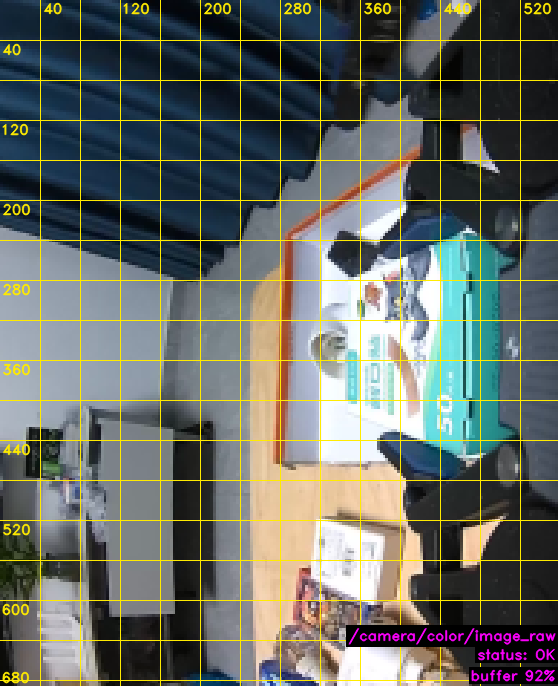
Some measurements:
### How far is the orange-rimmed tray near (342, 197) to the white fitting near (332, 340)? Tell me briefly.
About 13.8cm apart.

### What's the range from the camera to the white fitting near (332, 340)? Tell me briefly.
About 31.2cm.

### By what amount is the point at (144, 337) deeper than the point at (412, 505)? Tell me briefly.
Roughly 168.8cm farther from the camera.

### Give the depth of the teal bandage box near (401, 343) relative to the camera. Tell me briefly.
Maybe 12.2cm.

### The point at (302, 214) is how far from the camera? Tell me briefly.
Close to 124.7cm.

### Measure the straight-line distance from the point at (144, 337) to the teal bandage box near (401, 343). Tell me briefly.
approx 178.6cm

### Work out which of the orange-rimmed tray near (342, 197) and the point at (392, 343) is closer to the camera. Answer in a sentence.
The point at (392, 343) sits closer.

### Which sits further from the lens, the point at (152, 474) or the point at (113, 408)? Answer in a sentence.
The point at (113, 408) is further away.

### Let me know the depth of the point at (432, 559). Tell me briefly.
8.4cm.

